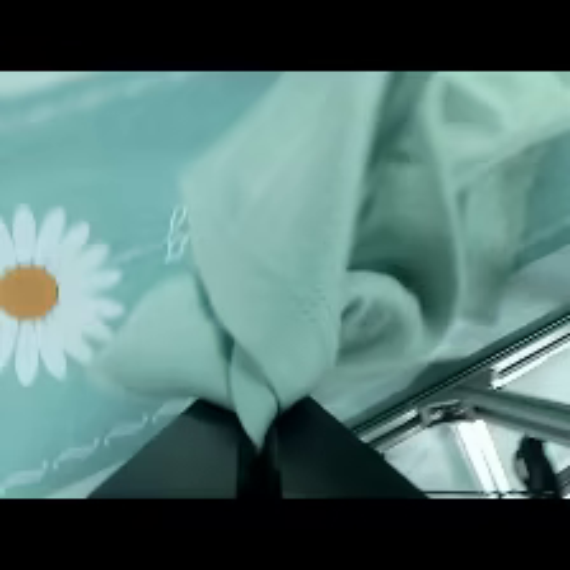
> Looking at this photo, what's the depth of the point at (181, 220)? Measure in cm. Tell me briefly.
Looking through the camera, the point at (181, 220) is about 43.1 cm away.
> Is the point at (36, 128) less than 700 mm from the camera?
yes
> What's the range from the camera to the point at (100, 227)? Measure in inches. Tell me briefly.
From where the picture was taken, the point at (100, 227) is about 16.3 in away.
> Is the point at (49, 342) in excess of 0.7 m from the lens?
no
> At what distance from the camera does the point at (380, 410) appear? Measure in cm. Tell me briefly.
The distance between the lens and the point at (380, 410) is 46.6 cm.
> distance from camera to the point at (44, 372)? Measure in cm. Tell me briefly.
The point at (44, 372) is at a depth of 39.8 cm.
